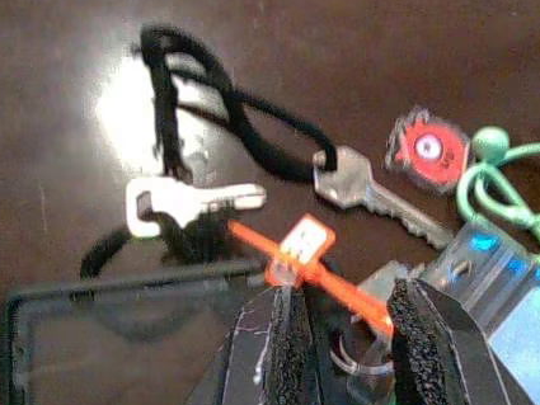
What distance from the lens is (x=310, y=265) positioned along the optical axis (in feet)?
0.516

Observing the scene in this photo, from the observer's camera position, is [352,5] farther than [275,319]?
Yes

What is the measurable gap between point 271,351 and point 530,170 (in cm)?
15.8

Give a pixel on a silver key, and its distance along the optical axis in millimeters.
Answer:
(367, 196), 188 millimeters

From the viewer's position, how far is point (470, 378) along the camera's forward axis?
73 mm

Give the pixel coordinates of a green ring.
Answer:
[526,183]

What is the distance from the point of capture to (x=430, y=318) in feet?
0.289

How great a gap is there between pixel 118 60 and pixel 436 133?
12.0cm

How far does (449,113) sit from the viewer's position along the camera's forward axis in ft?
0.644

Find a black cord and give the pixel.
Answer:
[235, 117]

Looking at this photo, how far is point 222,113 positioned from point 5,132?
7.3 centimetres

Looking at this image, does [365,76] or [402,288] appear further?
[365,76]

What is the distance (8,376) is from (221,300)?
64mm

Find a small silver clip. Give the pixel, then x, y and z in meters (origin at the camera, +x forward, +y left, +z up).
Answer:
[191,203], at (0.177, 0.027, -0.001)

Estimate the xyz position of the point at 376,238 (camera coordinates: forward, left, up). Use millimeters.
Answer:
(188, -39, -13)

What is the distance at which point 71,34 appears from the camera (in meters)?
0.196

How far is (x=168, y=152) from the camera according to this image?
183 mm

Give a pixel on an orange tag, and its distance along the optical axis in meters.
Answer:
[305, 260], 0.158 meters

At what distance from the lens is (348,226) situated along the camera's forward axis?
18.8 centimetres

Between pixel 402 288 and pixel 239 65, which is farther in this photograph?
pixel 239 65

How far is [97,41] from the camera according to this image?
0.195 m

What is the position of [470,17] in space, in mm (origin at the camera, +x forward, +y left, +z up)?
(212, -81, 75)
